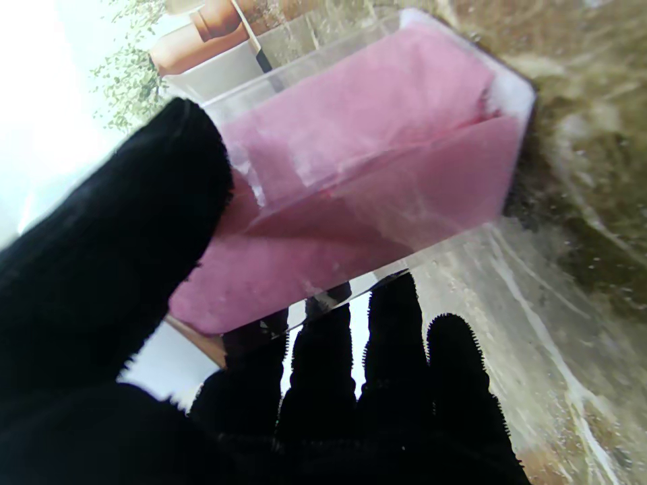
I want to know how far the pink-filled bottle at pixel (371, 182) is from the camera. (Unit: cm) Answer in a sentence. Its depth is about 9.6 cm.
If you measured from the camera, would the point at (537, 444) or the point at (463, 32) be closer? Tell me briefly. The point at (463, 32), it seems.
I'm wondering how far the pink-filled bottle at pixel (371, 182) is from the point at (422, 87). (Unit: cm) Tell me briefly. roughly 3.2 cm
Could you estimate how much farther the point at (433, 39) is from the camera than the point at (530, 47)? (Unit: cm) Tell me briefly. Approximately 2.2 cm.
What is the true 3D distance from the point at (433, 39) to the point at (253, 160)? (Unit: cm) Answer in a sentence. They're about 6.4 cm apart.
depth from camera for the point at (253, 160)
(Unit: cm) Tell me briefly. Around 10.0 cm.
